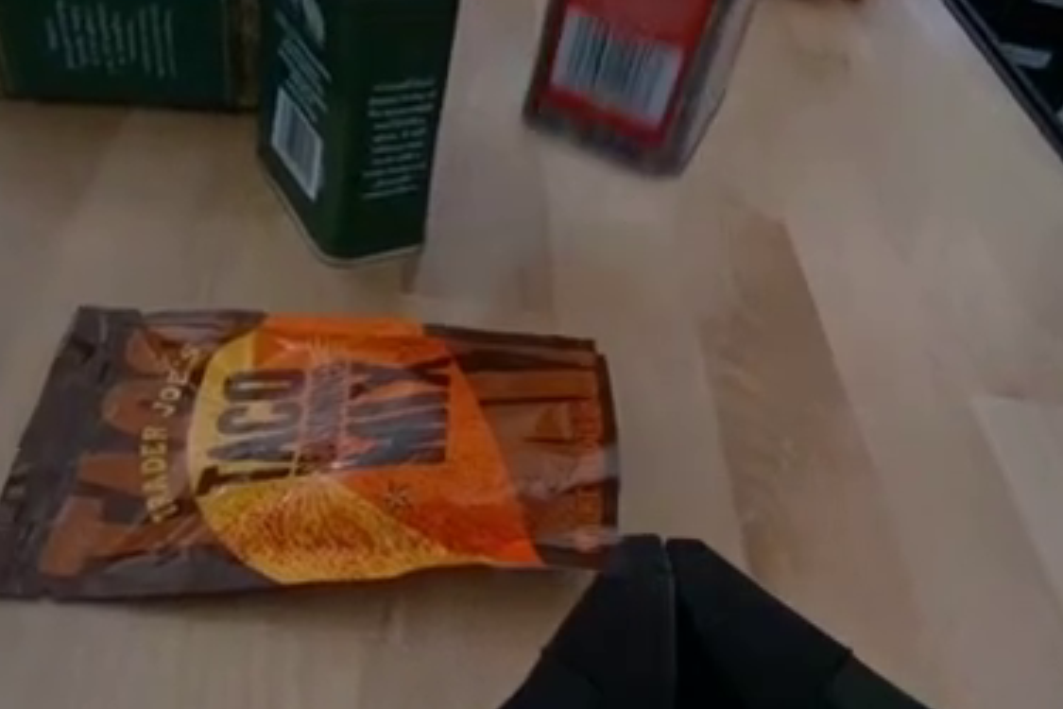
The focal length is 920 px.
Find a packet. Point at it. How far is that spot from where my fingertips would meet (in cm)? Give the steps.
Where the fingertips would meet: pixel (672, 583), depth ≈ 11.0 cm
Packet: pixel (262, 452), depth ≈ 19.4 cm
Ahead = object depth − fingertip depth = 19.4 − 11.0 = 8.4 cm
Right of the fingertips ≈ -7.9 cm
Down from the fingertips ≈ -1.3 cm
Straight-line distance = √(ahead² + right² + down²) = √(8.4² + (-7.9)² + (-1.3)²) = 11.6 cm
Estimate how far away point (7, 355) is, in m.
0.204
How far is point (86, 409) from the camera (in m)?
0.198
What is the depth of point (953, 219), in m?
0.354
